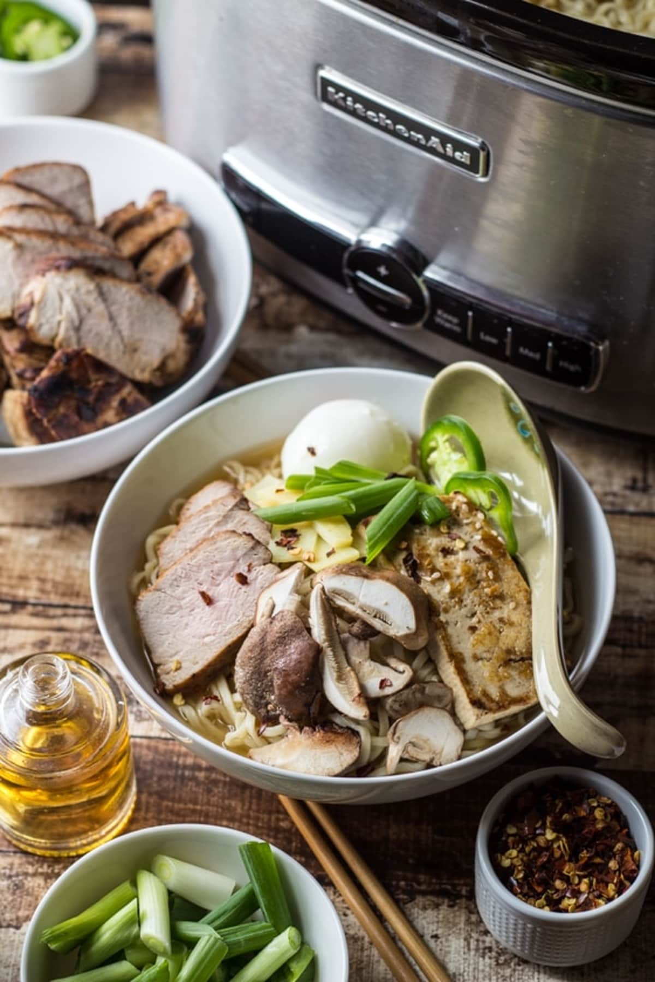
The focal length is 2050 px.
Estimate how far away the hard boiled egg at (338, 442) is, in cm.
84.2
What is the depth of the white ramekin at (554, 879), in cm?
73.6
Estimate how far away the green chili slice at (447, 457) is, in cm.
83.4
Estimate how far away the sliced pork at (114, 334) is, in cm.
88.4
